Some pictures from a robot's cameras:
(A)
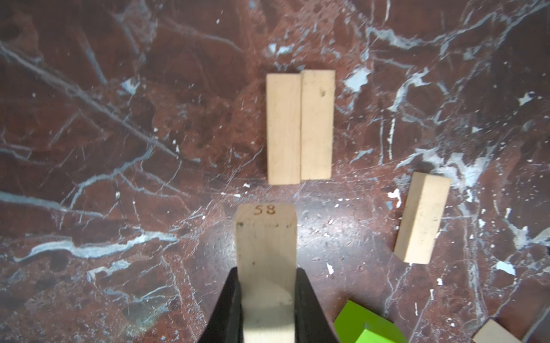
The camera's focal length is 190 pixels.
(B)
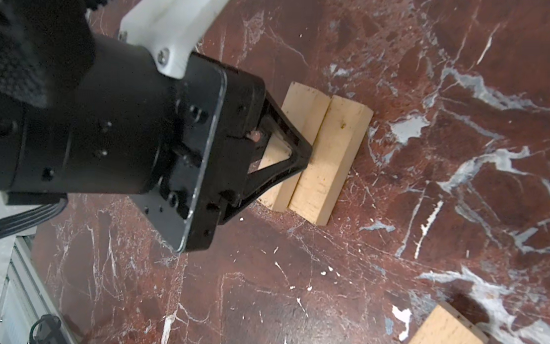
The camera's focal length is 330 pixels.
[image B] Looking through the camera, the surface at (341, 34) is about 9.4 inches away.
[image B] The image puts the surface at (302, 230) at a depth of 9.2 inches.
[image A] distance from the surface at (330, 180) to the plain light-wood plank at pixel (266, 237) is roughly 4.3 inches
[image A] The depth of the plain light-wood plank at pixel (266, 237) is 3.0 inches.
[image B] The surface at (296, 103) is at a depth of 8.5 inches.
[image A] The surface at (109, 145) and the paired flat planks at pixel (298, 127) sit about 5.7 inches from each other.
